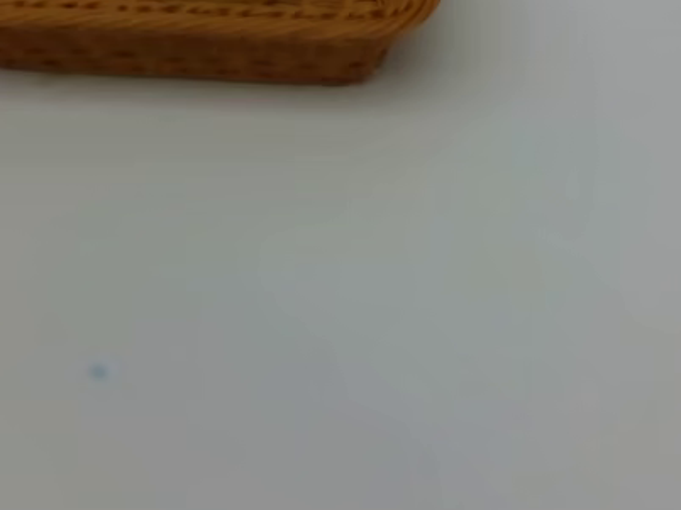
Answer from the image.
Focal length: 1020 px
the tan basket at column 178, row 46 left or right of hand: Left
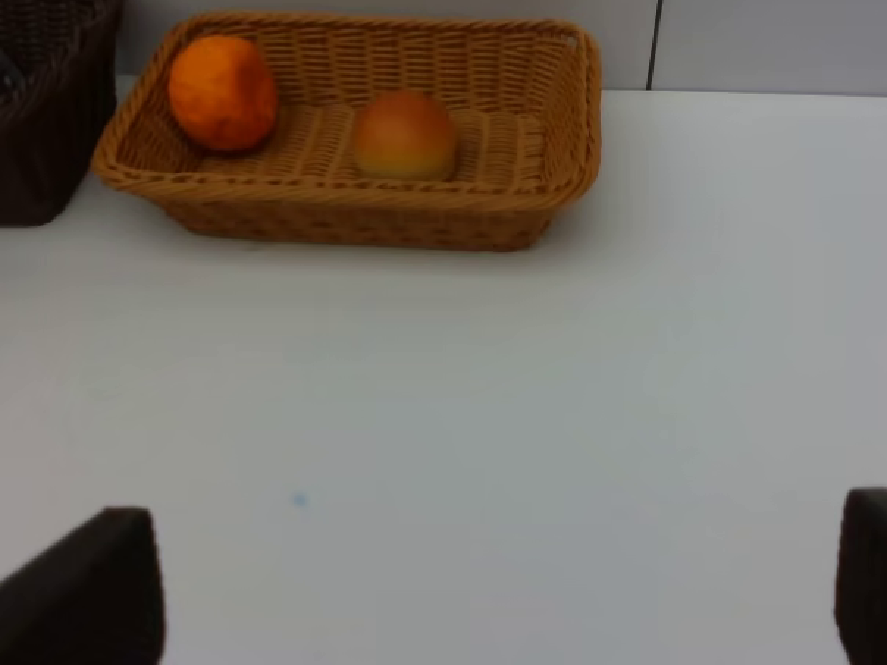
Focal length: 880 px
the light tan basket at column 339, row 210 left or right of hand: Left
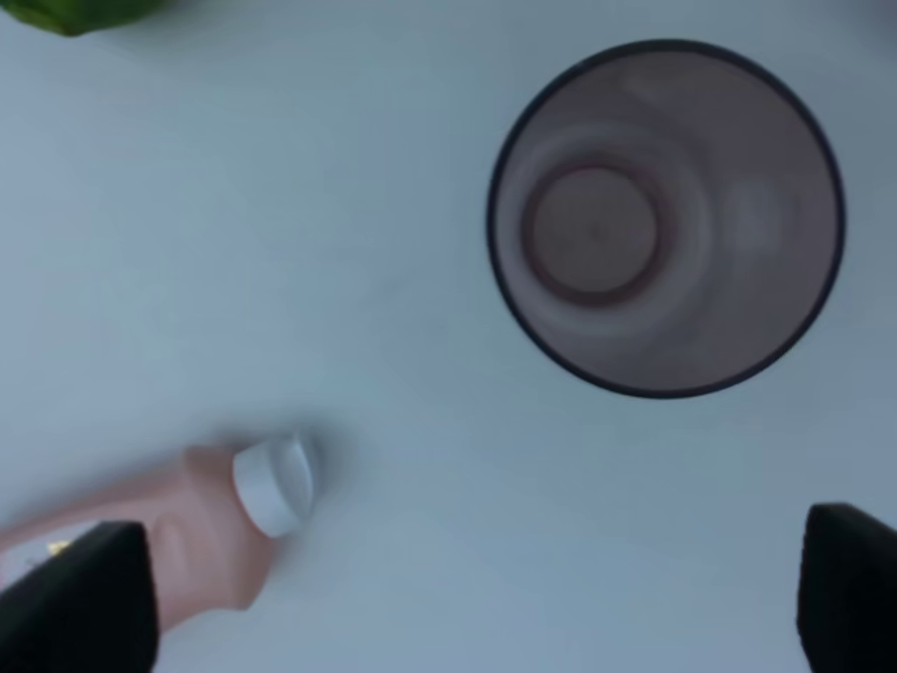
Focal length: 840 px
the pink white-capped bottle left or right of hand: Left
